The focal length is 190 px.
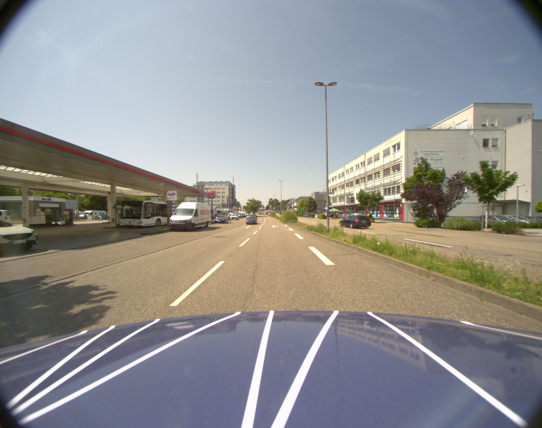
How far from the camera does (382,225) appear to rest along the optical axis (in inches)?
957

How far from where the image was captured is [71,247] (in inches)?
379

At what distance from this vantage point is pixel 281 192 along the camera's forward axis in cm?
4976

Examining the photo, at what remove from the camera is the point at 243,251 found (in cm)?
867

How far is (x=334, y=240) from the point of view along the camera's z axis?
1013cm

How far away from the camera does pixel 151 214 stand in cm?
2100

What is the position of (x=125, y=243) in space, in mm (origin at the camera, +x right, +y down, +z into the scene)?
(-8467, 1571, 10991)

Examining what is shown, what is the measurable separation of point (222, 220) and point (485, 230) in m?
30.0

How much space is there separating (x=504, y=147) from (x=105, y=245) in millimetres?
49768

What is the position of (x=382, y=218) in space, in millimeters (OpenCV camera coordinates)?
(20282, 399, 34935)

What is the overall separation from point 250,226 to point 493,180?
2263cm

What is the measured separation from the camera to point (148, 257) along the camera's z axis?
7917mm

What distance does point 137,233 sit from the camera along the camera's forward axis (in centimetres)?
1662

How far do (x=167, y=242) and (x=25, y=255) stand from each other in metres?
5.32

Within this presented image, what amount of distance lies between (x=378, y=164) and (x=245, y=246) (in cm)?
3563

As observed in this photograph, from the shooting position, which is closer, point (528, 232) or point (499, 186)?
point (499, 186)

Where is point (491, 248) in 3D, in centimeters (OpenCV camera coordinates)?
(1063, 158, 924)

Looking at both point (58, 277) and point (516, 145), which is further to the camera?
point (516, 145)

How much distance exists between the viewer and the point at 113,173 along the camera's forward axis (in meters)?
15.9

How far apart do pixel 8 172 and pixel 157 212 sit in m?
12.4

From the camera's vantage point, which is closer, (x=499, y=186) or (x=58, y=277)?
(x=58, y=277)

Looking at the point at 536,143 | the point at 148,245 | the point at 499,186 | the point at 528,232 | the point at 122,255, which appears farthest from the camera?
the point at 536,143

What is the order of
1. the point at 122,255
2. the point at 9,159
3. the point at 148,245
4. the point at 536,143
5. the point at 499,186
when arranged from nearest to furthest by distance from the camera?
the point at 122,255
the point at 148,245
the point at 9,159
the point at 499,186
the point at 536,143
